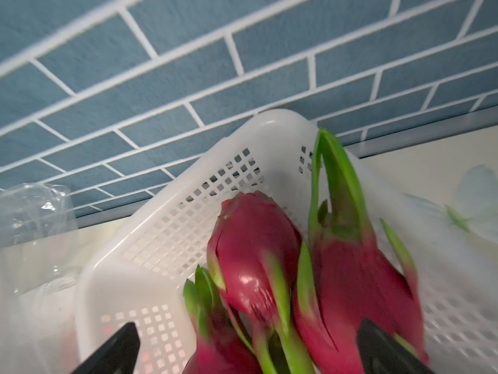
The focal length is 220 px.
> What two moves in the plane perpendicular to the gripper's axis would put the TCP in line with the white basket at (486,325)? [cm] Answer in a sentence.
It's 14.5 cm right and 3.1 cm down.
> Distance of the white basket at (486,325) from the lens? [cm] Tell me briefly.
Approximately 13.1 cm.
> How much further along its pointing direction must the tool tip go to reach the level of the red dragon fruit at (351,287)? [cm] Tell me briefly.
Close to 4.0 cm.
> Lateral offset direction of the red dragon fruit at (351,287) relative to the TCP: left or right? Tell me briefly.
The red dragon fruit at (351,287)? right.
